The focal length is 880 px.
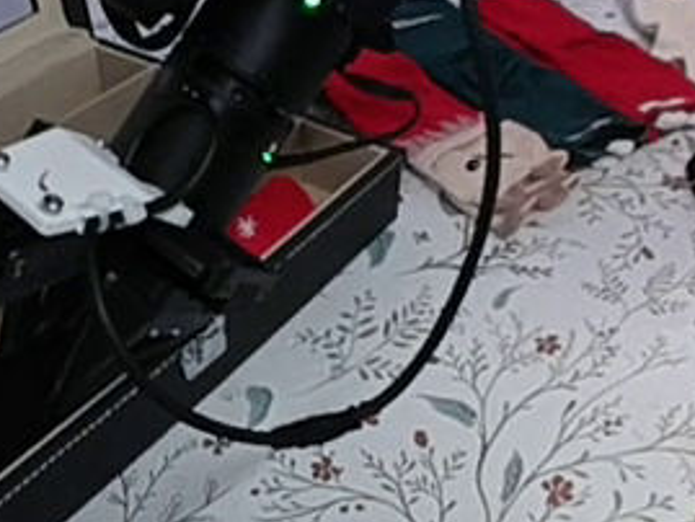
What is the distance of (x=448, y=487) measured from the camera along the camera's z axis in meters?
0.38

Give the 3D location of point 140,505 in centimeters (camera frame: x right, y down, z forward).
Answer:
(-8.6, 10.6, 36.1)

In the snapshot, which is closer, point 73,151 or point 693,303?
point 73,151

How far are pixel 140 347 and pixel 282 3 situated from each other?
0.14m

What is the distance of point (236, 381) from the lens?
0.42m

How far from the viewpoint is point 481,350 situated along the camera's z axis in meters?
0.44

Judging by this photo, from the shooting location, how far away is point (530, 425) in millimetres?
403

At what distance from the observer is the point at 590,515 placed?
0.37 meters

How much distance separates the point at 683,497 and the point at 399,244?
211mm

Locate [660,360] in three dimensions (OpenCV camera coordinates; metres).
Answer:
(0.161, 0.052, 0.435)

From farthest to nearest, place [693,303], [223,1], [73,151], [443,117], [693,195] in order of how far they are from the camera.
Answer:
[443,117] → [693,195] → [693,303] → [223,1] → [73,151]

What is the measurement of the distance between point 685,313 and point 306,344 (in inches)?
8.18

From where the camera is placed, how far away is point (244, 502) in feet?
1.20

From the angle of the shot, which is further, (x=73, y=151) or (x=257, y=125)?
(x=257, y=125)

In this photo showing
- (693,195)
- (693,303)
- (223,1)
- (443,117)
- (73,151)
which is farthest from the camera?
(443,117)

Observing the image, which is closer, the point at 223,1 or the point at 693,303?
the point at 223,1

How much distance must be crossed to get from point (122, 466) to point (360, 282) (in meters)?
0.17

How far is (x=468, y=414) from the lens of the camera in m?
0.41

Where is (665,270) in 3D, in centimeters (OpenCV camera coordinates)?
(18.3, 0.7, 48.7)

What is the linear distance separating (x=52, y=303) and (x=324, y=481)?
0.458 feet

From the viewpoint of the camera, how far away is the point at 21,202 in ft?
0.80

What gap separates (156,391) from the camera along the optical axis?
1.055 feet

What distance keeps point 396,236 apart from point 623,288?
0.434ft
